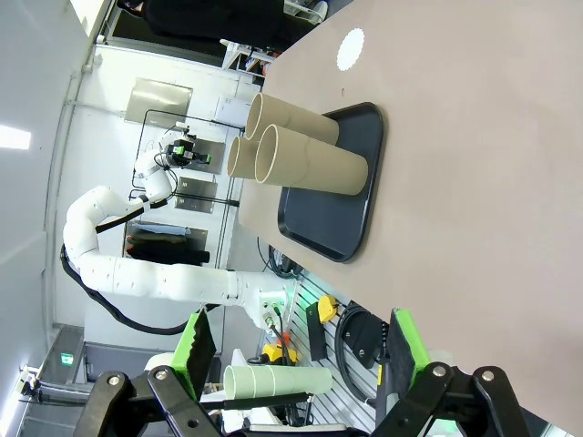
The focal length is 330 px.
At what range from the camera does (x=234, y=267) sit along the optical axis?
13.978 feet

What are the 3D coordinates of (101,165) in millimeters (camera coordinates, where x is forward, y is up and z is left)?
(3662, 798, 2438)

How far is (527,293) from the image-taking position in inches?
9.64

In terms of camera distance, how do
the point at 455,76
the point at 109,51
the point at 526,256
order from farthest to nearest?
1. the point at 109,51
2. the point at 455,76
3. the point at 526,256

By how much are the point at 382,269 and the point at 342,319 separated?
1.028ft

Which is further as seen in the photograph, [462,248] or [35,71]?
[35,71]

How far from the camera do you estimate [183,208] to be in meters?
4.14

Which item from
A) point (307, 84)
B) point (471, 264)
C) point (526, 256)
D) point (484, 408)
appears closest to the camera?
point (484, 408)

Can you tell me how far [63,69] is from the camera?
104.12 inches

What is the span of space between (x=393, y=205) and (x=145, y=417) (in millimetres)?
405

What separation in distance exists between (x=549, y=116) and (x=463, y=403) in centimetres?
29.0

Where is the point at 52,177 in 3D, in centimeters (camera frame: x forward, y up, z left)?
(317.6, 60.9, 287.9)

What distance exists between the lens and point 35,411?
7.128 ft

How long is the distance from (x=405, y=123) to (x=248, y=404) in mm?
636

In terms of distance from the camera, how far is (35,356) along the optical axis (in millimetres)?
2967

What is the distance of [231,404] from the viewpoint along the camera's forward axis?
64.6 cm

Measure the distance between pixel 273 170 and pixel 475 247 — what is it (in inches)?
10.49

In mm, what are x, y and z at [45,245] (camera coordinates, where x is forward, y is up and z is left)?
(3279, -215, 3079)

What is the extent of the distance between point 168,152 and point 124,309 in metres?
3.75

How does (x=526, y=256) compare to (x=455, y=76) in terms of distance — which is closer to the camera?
(x=526, y=256)

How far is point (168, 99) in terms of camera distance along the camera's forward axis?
3.87 metres

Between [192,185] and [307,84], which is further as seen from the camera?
[192,185]

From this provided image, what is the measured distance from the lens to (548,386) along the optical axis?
20.1cm
